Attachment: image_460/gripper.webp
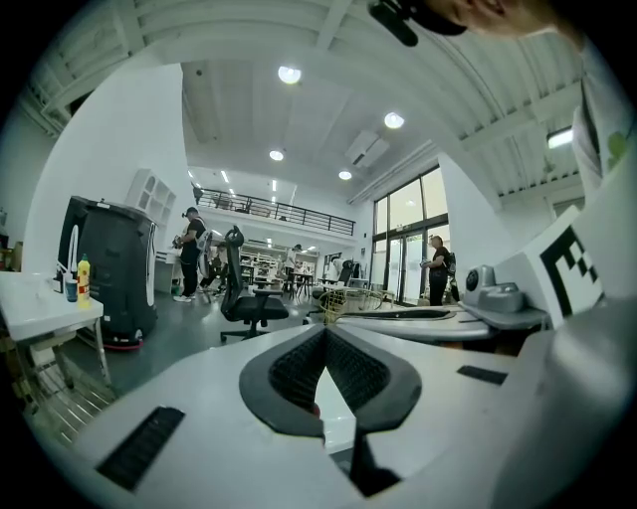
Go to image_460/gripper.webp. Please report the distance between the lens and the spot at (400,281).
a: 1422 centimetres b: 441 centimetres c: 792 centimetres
b
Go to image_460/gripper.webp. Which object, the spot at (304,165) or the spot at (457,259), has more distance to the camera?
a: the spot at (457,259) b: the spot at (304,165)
b
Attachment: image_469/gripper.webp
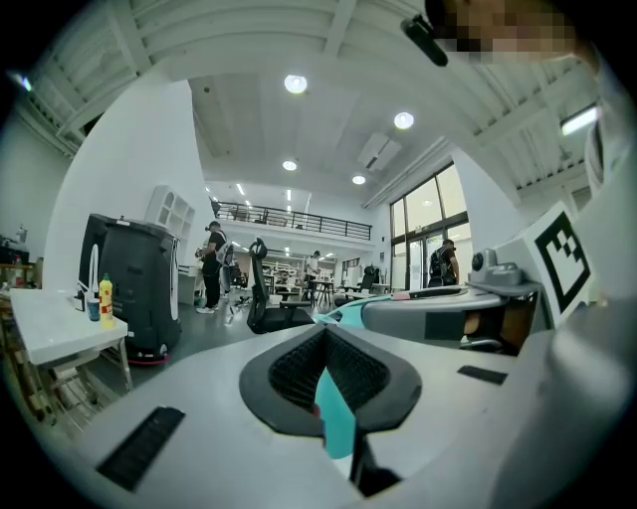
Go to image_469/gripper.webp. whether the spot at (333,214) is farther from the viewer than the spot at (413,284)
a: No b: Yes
b
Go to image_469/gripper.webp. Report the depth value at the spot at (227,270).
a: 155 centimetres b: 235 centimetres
b
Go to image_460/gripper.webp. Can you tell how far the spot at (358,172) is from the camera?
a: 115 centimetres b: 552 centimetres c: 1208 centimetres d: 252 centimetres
b
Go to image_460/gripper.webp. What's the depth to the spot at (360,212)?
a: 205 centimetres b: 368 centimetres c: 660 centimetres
c
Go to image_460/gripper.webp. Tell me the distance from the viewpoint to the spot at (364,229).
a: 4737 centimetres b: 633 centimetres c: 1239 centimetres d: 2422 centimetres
b
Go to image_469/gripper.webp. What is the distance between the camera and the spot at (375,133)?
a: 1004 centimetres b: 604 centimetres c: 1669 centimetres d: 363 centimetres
d
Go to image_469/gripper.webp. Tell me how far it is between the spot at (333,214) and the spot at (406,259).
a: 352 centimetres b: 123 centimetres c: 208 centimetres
a
